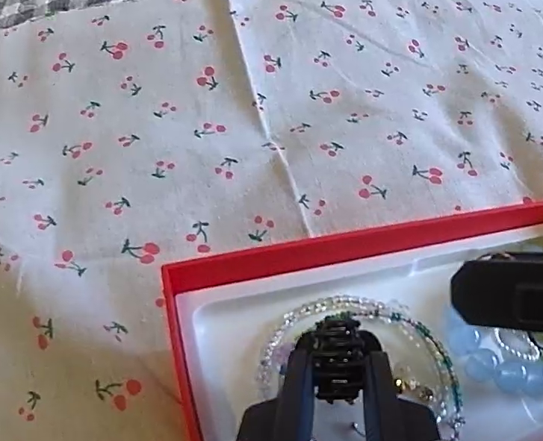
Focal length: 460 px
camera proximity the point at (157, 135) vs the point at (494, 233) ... the point at (494, 233)
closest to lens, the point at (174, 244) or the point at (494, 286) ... the point at (494, 286)
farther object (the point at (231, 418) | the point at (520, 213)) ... the point at (520, 213)
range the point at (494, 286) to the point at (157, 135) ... 0.199 m
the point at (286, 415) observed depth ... 0.088 m
